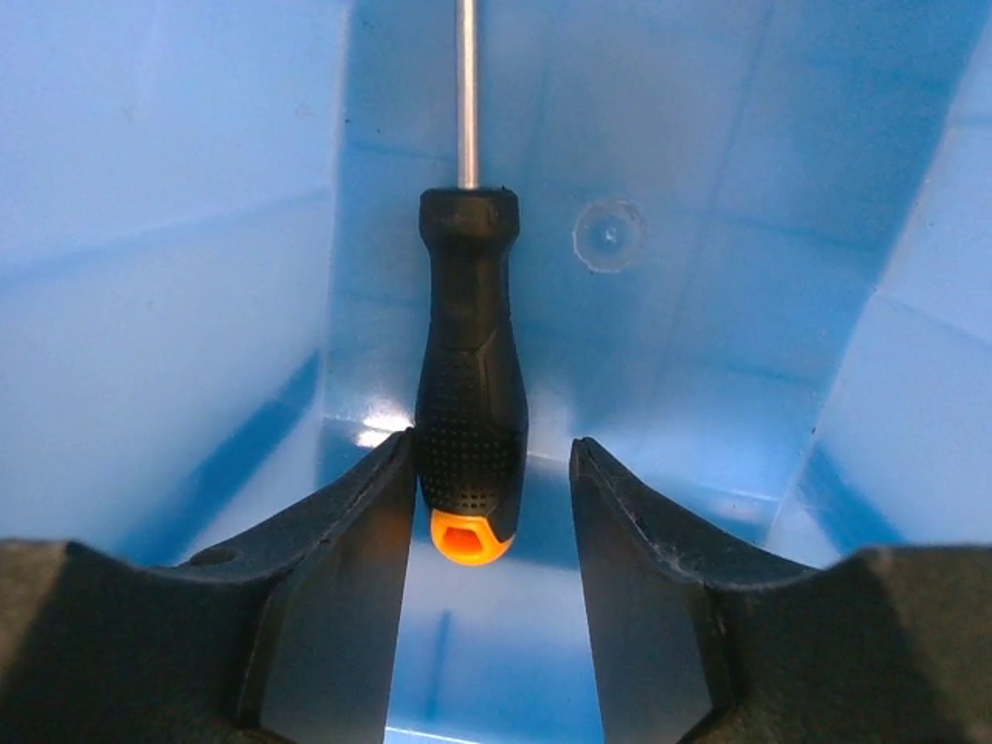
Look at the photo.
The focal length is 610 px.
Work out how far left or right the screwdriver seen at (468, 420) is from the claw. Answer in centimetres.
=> Left by 0.5 cm.
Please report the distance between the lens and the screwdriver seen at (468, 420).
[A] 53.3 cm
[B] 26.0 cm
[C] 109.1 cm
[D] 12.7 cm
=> [D] 12.7 cm
